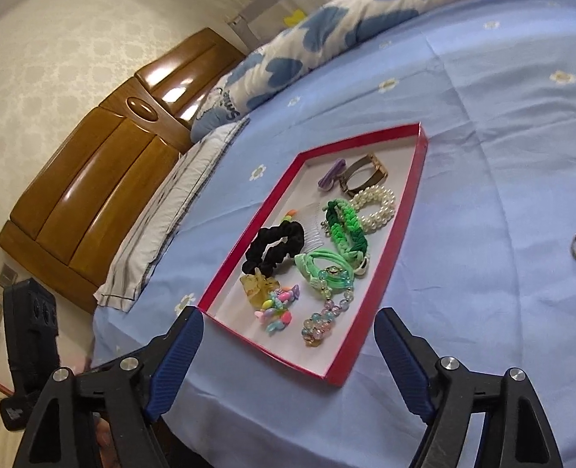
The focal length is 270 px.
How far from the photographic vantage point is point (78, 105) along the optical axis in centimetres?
84.4

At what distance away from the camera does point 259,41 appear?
1462 mm

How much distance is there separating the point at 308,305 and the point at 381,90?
0.413m

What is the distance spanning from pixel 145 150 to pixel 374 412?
123.1 cm

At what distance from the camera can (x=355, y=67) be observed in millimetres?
586

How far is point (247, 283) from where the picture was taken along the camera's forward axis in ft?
0.923

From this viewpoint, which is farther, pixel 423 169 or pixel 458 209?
pixel 423 169

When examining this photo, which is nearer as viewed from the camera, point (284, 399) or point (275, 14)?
point (284, 399)

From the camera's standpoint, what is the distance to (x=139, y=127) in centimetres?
101.8

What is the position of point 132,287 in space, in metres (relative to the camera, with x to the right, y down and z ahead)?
(-0.392, 0.133, 0.577)

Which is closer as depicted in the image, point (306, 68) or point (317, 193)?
point (317, 193)

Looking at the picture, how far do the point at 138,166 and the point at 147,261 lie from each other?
0.605m

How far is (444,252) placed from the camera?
0.183 m

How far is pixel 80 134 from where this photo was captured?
32.38 inches

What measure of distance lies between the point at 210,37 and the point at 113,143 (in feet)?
3.476

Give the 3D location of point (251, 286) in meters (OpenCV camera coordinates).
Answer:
(-0.038, 0.055, 0.274)

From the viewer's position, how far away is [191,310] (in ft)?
0.343

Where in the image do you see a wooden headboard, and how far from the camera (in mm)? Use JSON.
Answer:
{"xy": [108, 184], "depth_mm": 901}
